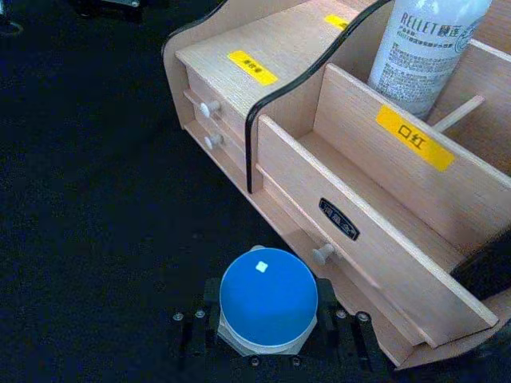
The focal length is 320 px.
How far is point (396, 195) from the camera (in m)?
0.21
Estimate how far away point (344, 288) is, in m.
0.22
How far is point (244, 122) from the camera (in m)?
0.22
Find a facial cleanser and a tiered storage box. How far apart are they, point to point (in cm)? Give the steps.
Facial cleanser: at (426, 48), depth ≈ 16.2 cm
Tiered storage box: at (359, 204), depth ≈ 16.2 cm
Difference across the image ≈ 8.9 cm
Depth difference = 16.2 - 16.2 = 0.0 cm
Total distance = √(difference across the image² + depth difference²) = √(8.9² + 0.0²) = 8.9 cm
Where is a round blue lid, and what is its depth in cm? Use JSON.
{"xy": [267, 293], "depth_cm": 17.1}
